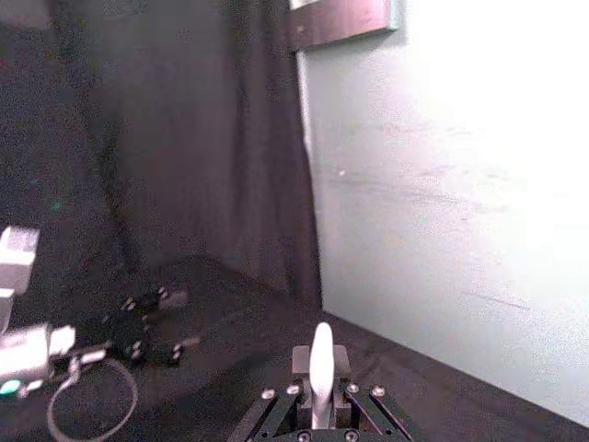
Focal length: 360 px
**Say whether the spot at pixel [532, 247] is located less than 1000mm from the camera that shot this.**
Yes.

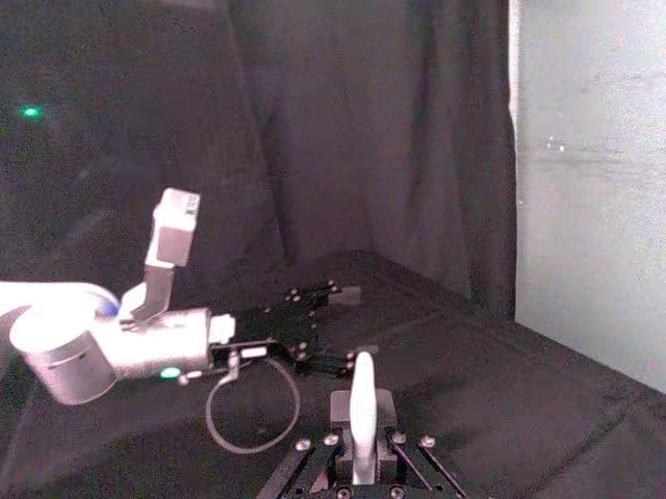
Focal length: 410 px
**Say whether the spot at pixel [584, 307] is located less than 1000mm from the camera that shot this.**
Yes.

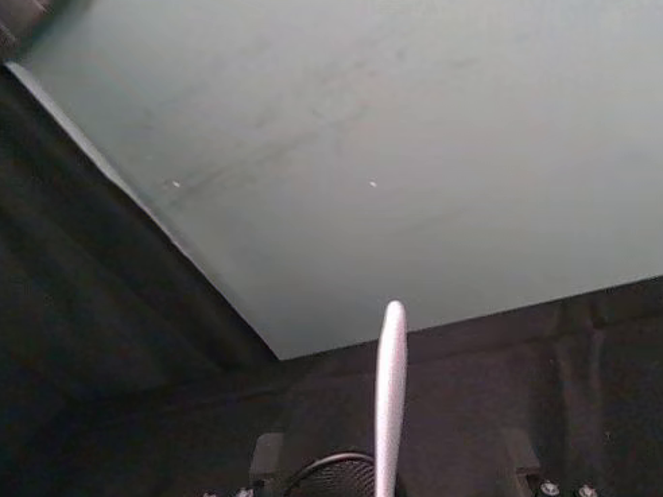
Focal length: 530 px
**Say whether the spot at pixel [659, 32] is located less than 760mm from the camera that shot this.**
Yes.

